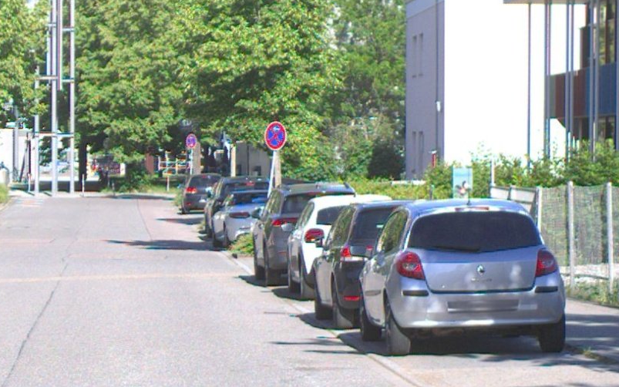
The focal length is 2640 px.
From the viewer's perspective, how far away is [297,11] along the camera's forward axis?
188ft

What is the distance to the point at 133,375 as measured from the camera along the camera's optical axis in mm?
22738

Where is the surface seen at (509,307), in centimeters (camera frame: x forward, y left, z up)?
(2508, -189, -107)

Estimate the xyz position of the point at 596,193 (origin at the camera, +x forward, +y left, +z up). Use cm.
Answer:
(3760, -404, 1)

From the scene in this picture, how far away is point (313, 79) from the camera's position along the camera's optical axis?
57.2 m

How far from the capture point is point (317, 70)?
2276 inches

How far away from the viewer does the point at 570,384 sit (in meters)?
21.2

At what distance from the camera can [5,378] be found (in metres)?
22.5

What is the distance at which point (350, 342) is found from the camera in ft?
91.1

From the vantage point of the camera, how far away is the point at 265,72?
56.9 metres

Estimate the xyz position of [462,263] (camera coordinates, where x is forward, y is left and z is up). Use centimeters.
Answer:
(2498, -143, -65)

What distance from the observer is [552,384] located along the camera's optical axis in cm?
2132
